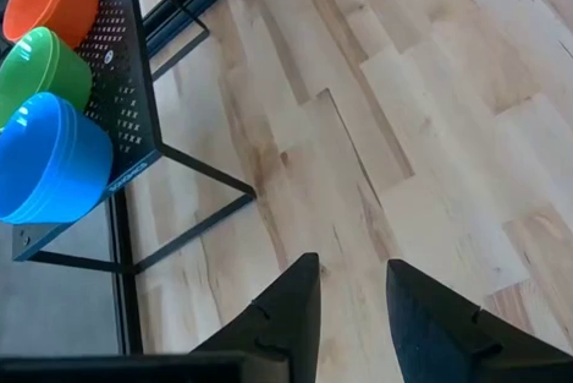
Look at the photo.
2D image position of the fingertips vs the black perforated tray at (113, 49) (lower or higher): lower
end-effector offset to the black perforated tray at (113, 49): left 0.240 metres, up 0.069 metres, forward 0.371 metres
